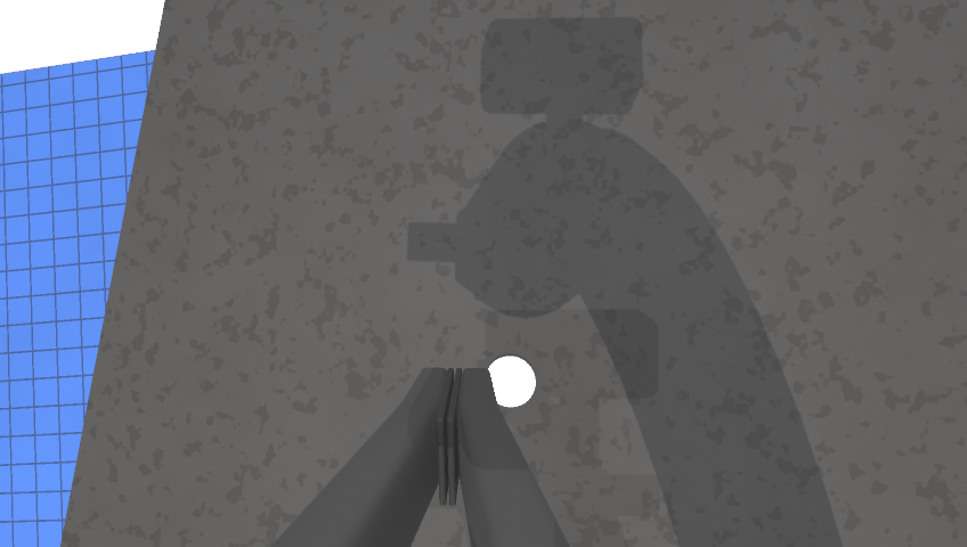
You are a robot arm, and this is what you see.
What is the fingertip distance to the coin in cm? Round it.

About 9 cm

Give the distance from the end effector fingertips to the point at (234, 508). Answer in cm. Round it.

About 17 cm

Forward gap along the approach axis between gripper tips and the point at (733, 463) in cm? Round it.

About 6 cm

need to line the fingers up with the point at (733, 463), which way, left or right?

Right

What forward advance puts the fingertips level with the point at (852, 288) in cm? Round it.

About 8 cm

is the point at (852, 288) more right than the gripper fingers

Yes

